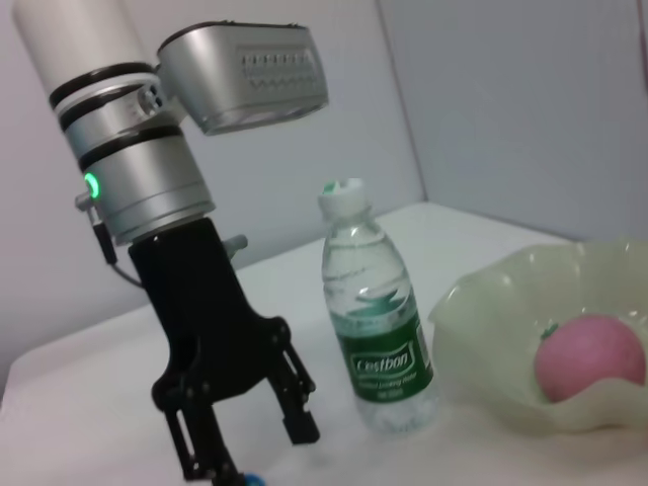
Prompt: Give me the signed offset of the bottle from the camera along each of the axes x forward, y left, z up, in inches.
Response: (15.4, -1.1, -2.1)

